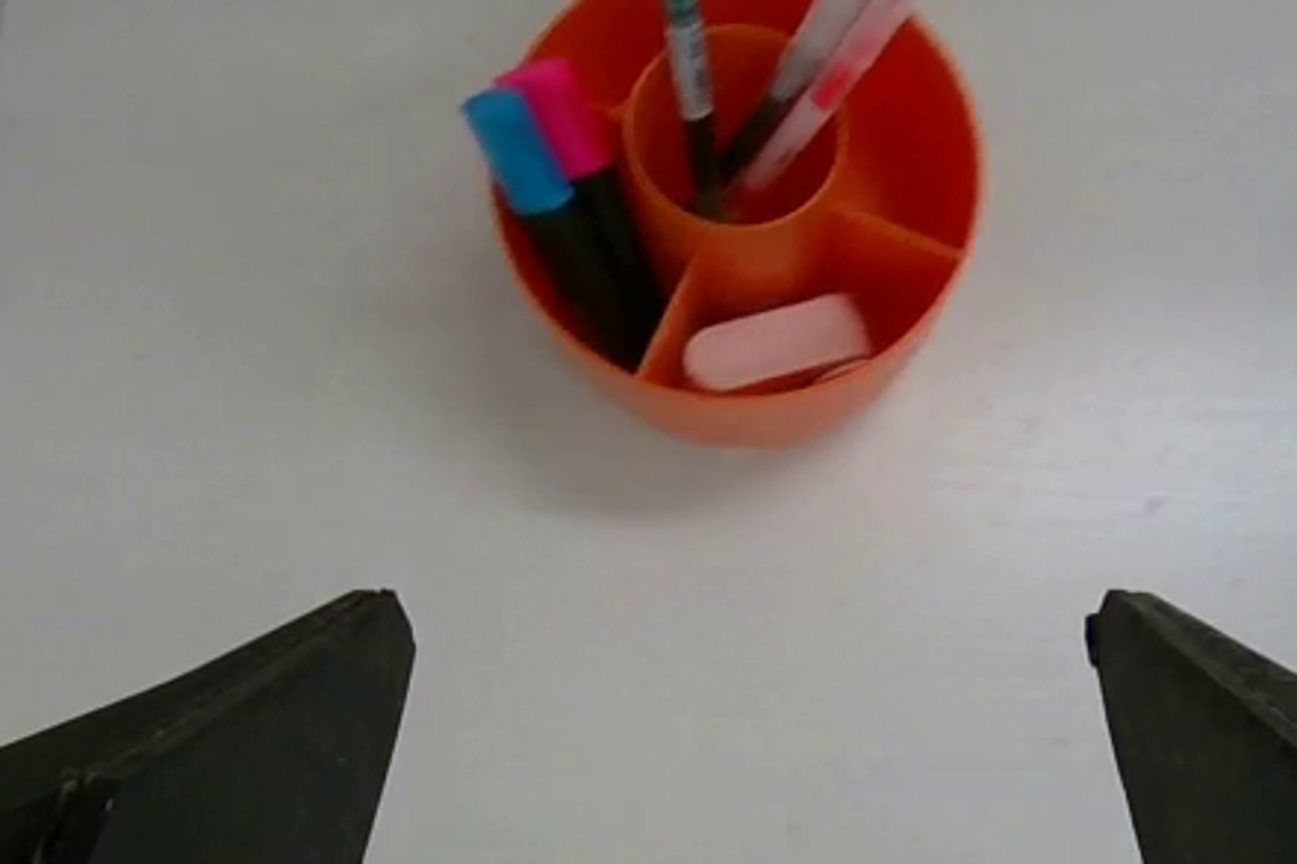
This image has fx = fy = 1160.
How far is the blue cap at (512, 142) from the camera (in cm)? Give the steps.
True size ≈ 3.6 cm
Edge pixels: (487, 93), (547, 211)
Size in the image = √((547 − 487)² + (211 − 93)²) = 132 px
Distance = focal length × true size / size in the image = 1160 × 3.6 / 132 = 31.6 cm
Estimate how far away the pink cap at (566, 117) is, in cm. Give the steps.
True size ≈ 3.5 cm
Edge pixels: (529, 66), (602, 165)
Size in the image = √((602 − 529)² + (165 − 66)²) = 123 px
Distance = focal length × true size / size in the image = 1160 × 3.5 / 123 = 33.0 cm
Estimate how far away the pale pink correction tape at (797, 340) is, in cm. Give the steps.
True size ≈ 6.0 cm
Edge pixels: (685, 372), (861, 324)
Size in the image = √((861 − 685)² + (372 − 324)²) = 182 px
Distance = focal length × true size / size in the image = 1160 × 6.0 / 182 = 38.2 cm
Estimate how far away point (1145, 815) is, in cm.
13.1
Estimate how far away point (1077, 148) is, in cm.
45.4
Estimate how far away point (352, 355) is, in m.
0.430
